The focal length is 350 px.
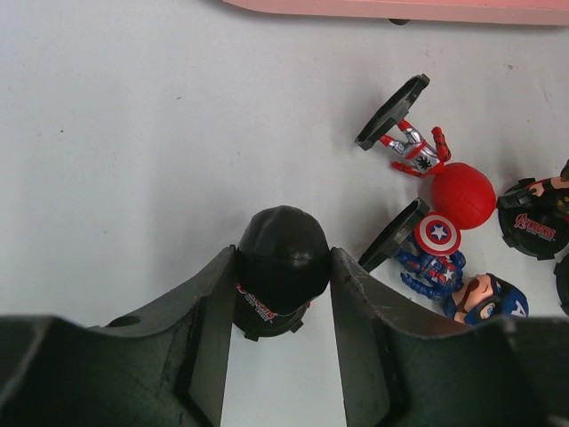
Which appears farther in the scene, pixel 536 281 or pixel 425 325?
pixel 536 281

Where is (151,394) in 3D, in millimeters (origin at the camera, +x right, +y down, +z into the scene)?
(-24, 31, 60)

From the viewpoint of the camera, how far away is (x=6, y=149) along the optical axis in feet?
0.70

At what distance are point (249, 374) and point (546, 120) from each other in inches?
11.34

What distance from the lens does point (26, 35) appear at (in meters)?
0.23

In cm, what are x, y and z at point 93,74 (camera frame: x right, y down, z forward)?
(-12.9, -9.5, 23.0)

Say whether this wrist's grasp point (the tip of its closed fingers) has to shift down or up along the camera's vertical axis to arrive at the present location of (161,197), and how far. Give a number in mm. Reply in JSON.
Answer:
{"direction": "up", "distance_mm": 29}

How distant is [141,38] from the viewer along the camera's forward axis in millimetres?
239

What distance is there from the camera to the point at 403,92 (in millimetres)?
216

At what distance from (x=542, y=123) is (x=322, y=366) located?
0.25 meters

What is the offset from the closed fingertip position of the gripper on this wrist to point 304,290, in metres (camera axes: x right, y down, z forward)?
(0.009, 0.012, -0.010)

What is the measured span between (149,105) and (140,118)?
0.44 inches

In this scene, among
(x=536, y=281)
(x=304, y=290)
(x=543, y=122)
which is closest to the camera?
(x=304, y=290)

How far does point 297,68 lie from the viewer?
250mm

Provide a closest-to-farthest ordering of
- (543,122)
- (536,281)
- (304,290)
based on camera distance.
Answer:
(304,290) → (536,281) → (543,122)

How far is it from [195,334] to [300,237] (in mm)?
68

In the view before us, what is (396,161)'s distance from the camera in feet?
0.79

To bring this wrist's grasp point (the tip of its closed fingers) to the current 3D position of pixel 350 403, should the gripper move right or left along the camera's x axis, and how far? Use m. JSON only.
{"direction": "right", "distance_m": 0.020}

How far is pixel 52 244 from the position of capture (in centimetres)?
20.5

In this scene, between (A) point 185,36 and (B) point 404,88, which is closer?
(B) point 404,88

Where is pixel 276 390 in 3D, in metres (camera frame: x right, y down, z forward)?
(-0.006, 0.103, 0.205)

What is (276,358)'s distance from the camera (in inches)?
8.20

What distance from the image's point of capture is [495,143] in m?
0.26

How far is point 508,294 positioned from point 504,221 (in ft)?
0.23

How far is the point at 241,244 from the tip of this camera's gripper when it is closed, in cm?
1.9

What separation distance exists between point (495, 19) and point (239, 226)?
0.25 meters

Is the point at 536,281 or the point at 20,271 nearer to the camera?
the point at 20,271
